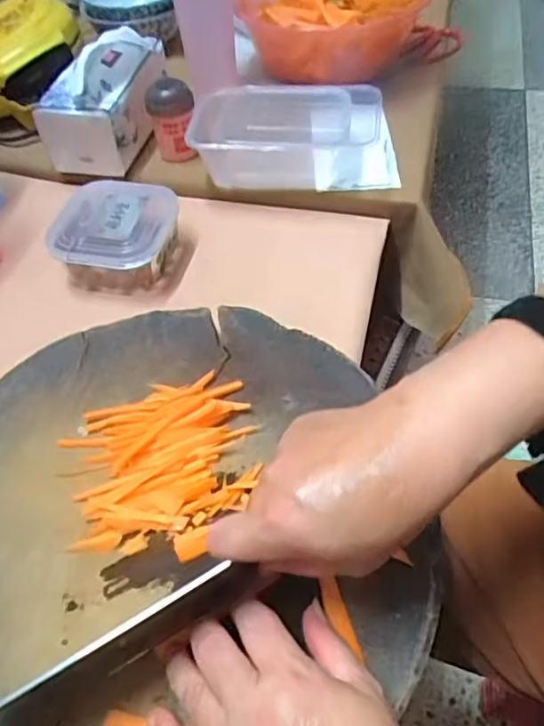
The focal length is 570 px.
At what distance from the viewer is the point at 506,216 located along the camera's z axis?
1.74 meters

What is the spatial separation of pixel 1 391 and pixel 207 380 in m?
0.16

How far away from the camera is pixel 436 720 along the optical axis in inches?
36.07

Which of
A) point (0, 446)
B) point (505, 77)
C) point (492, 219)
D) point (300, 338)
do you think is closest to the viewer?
point (0, 446)

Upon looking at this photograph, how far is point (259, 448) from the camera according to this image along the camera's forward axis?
1.340 feet

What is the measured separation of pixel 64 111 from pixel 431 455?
53.4 centimetres

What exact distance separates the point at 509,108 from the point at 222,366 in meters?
2.17

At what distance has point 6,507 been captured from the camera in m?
0.39

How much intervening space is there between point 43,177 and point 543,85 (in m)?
2.25

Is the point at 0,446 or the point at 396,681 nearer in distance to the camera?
the point at 396,681

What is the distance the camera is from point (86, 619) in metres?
0.34

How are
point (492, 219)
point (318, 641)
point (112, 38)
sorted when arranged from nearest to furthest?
1. point (318, 641)
2. point (112, 38)
3. point (492, 219)

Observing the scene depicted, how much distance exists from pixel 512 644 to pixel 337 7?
70.0 cm

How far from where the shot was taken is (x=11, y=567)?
1.199 ft

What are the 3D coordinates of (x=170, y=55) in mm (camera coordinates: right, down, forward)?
(-143, -432, 806)

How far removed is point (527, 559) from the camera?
429 millimetres

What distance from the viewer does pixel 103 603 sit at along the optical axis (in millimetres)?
350

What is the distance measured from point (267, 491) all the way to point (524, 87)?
2481mm

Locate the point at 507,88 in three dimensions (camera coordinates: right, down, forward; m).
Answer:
(0.930, -1.085, 2.264)

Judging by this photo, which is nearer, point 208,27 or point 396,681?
point 396,681

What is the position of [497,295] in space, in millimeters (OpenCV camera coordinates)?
(603, -180, 1532)

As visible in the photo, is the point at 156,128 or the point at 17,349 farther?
the point at 156,128

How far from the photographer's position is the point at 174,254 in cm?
58.6
